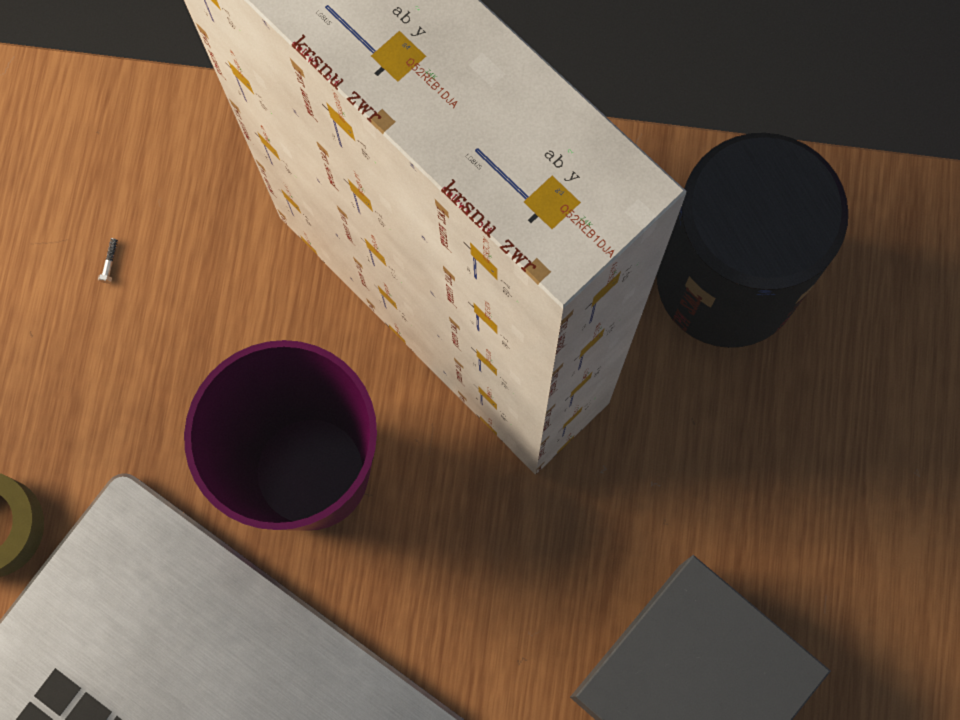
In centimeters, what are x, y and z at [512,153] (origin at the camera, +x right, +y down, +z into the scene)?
(1.0, -6.2, 42.1)

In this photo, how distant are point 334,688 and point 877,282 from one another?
0.34 meters

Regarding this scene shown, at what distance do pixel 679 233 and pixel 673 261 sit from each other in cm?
3.0

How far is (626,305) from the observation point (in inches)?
19.68

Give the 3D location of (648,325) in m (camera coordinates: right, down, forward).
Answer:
(0.087, -0.018, 0.718)

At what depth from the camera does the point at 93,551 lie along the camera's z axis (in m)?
0.68

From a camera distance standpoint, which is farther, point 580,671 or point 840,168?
point 840,168

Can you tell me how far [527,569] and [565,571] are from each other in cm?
1.9

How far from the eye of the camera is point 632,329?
1.843 feet

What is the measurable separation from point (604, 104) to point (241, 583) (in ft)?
3.13

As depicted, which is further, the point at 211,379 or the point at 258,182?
the point at 258,182

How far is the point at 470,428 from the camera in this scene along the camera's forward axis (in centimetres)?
70.6

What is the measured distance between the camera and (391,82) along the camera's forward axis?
1.401ft

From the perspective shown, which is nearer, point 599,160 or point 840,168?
point 599,160

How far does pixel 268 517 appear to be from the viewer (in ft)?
2.12

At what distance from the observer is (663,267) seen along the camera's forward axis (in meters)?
0.69

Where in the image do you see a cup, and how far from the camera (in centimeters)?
(282, 437), 70.2 centimeters

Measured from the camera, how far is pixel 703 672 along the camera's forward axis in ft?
2.05
